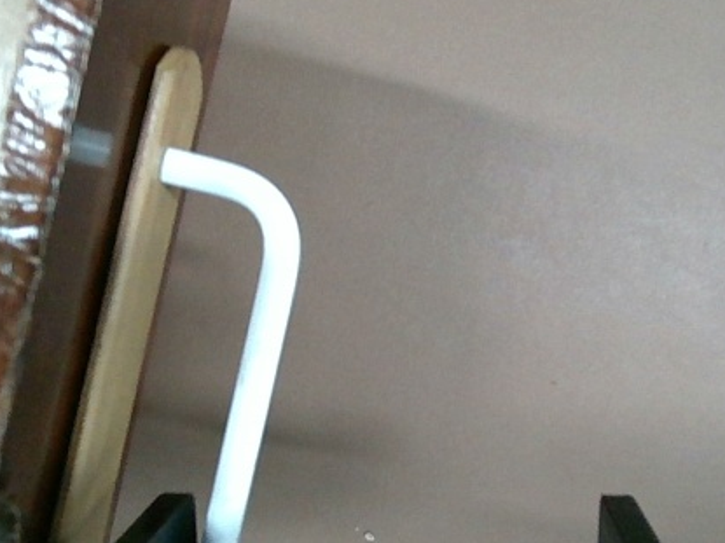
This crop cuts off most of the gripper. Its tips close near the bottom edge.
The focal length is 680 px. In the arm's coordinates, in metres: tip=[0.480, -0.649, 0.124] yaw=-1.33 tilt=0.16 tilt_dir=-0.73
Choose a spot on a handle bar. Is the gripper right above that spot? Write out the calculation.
Handle bar: pixel (254, 355)
Going straight down, the gripper lands at: (379, 418)
Offset right in the picture: about -0.030 m
Offset up in the picture: about 0.045 m
Picture right, in the arm's axes = (cos(yaw), sin(yaw)) = (cos(-1.33), sin(-1.33)) = (0.238, -0.971)
Picture up, in the arm's axes = (-sin(yaw), cos(yaw)) = (0.971, 0.238)
Move = offset right * picture right + offset up * picture up = -0.030 * (0.238, -0.971) + 0.045 * (0.971, 0.238) = (0.037, 0.040) m
Target = tip + move = (0.480, -0.649) + (0.037, 0.040) = (0.517, -0.609) m
Distance to move = sqrt(0.037^2 + 0.040^2) = 0.054 m
Lined up (within 0.02 m)? 0.054 >= 0.02, so no
